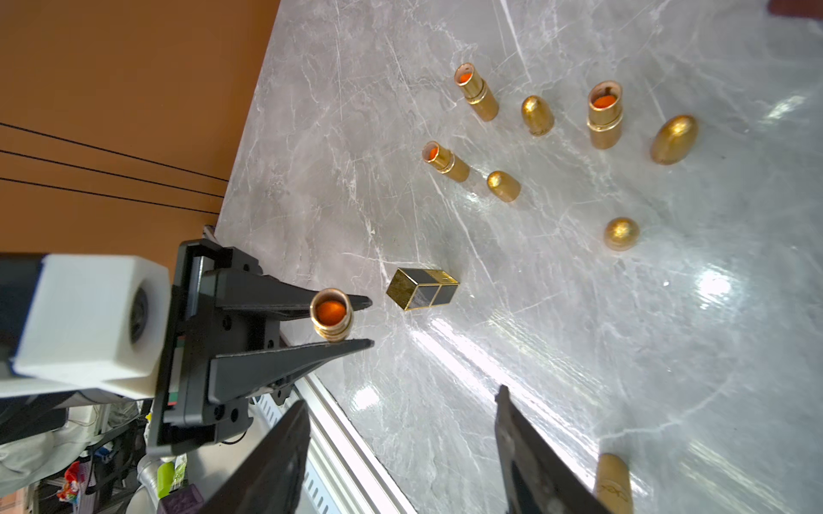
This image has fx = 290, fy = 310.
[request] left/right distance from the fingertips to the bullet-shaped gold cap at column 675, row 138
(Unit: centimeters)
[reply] right 15.6 cm
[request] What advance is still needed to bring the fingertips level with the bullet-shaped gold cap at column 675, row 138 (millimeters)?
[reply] 114 mm
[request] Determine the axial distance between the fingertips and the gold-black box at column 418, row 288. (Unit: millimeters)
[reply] 119 mm
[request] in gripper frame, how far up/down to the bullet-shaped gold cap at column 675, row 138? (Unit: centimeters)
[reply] up 6.8 cm
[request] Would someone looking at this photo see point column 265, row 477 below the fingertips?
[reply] yes
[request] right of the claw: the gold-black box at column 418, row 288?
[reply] yes
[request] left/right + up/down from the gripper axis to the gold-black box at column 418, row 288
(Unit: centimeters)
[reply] right 1.0 cm, down 3.1 cm
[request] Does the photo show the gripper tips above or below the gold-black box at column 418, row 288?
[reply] below
